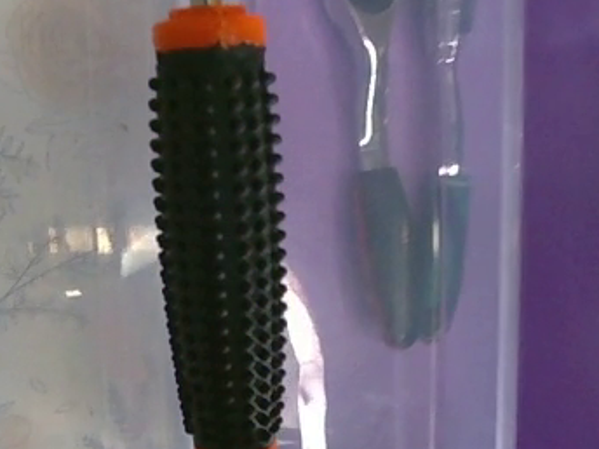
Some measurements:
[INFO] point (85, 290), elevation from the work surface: 0 millimetres
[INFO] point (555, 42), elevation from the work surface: 22 millimetres
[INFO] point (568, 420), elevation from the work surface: 32 millimetres
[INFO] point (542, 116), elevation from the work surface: 16 millimetres
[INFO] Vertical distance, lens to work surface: 232 millimetres
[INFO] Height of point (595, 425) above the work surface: 45 millimetres
